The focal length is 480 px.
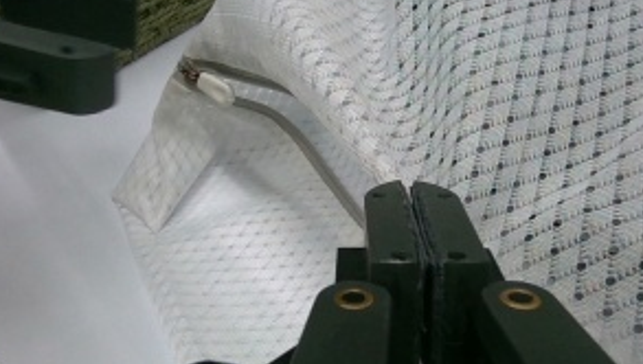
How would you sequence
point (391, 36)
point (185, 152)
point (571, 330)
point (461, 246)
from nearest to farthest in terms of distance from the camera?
1. point (571, 330)
2. point (461, 246)
3. point (391, 36)
4. point (185, 152)

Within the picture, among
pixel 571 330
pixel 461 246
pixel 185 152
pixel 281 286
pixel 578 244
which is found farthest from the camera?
pixel 185 152

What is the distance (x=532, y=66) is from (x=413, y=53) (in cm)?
4.1

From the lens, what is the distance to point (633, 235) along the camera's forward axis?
13.1cm

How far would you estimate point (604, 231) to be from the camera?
138mm

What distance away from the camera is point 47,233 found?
250mm

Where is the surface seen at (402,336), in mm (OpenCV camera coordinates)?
(14, 26, 78)

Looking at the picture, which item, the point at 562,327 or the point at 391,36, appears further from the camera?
the point at 391,36

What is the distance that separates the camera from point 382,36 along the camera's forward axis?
175 millimetres

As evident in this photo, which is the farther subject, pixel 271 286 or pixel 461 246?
pixel 271 286

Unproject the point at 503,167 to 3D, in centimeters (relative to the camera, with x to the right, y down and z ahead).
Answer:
(6.2, -0.5, 15.8)

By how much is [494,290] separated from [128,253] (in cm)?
19.9

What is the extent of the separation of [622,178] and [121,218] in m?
0.22

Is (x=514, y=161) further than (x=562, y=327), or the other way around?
(x=514, y=161)

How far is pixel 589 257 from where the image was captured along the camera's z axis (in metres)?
0.14

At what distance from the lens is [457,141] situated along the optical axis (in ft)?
0.53

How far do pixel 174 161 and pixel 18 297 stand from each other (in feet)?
0.30

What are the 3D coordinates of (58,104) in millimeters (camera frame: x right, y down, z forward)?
(-75, -22, 145)

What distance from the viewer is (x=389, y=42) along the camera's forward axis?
0.17 metres

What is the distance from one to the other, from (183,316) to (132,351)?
0.076ft

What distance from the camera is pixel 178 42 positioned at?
13.05 inches

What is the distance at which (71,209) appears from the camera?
0.26m
